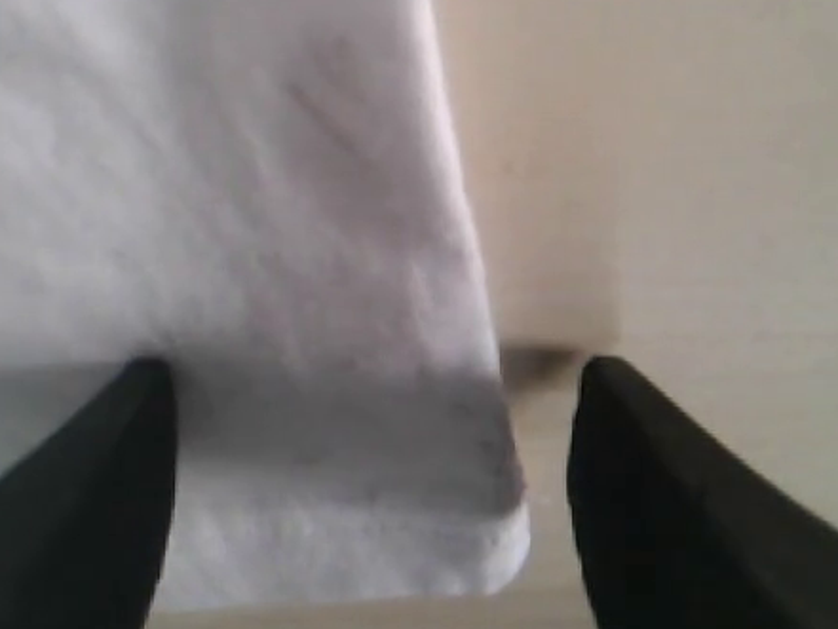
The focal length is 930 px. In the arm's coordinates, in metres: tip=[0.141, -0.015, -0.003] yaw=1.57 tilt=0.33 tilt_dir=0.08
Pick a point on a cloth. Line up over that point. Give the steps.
Cloth: at (109, 99)
Going straight down, the gripper lands at: (370, 366)
Error right in the image ≈ -0.030 m
Error up in the image ≈ 0.041 m
Image right, in the arm's axes = (cos(yaw), sin(yaw)) = (cos(1.57), sin(1.57)) = (0.001, 1.000)
Image up, in the arm's axes = (-sin(yaw), cos(yaw)) = (-1.000, 0.001)
Move = error right × image right + error up × image up = -0.030 × (0.001, 1.000) + 0.041 × (-1.000, 0.001) = (-0.041, -0.030) m
New position = tip + move = (0.141, -0.015) + (-0.041, -0.030) = (0.100, -0.045) m
Distance to move = √((-0.041)² + (-0.030)²) = 0.051 m
Lined up to begin with (within 0.02 m)? 0.051 ≥ 0.02, so no
